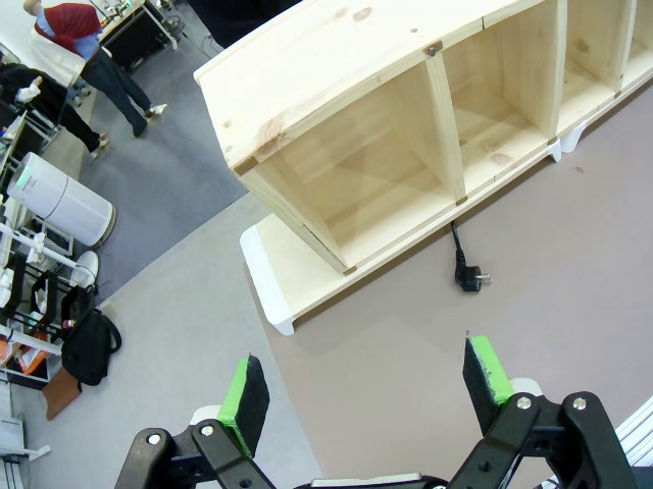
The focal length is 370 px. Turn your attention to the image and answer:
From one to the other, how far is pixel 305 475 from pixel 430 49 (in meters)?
1.38

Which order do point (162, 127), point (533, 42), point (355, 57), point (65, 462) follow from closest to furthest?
point (355, 57) → point (533, 42) → point (65, 462) → point (162, 127)

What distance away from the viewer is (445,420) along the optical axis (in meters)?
0.45

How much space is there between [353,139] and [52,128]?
17.597 ft

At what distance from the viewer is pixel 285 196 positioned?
0.37m

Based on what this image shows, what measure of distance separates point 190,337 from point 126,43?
3364 mm

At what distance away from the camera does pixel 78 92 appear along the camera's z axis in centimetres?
398.4

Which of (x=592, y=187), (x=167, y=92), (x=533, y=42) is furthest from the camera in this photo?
(x=167, y=92)

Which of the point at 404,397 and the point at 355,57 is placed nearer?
the point at 355,57

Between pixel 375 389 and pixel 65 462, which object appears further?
pixel 65 462

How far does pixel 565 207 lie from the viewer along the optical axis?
1.621 feet

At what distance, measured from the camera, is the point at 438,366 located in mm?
488

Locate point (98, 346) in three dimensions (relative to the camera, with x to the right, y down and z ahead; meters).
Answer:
(-1.339, 0.570, 1.838)

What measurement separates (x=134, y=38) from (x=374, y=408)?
424.2cm

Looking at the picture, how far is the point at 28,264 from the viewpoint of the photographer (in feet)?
6.00

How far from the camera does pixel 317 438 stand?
509mm

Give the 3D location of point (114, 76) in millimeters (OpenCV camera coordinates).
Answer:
(-1647, -1350, 2329)

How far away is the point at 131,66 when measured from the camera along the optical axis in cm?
338.4

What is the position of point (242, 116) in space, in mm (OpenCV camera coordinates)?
(-77, -122, 318)

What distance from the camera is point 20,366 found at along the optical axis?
183.5cm

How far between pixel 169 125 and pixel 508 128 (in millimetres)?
2705

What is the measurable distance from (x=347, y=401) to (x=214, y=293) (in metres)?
1.38
